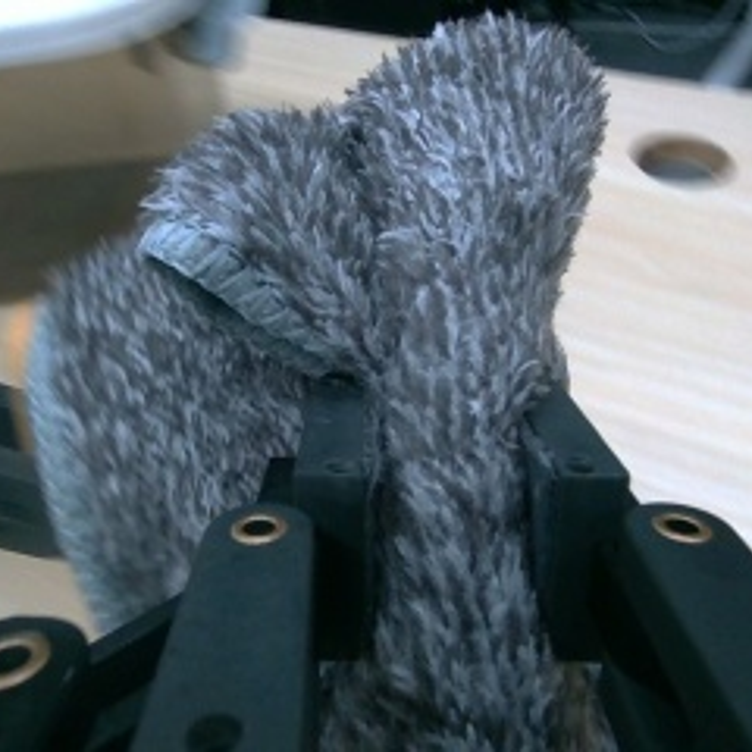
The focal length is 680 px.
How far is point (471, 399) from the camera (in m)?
0.08
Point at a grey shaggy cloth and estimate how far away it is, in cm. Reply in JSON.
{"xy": [352, 242], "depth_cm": 9.4}
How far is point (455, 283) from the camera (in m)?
0.09
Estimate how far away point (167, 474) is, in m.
0.09
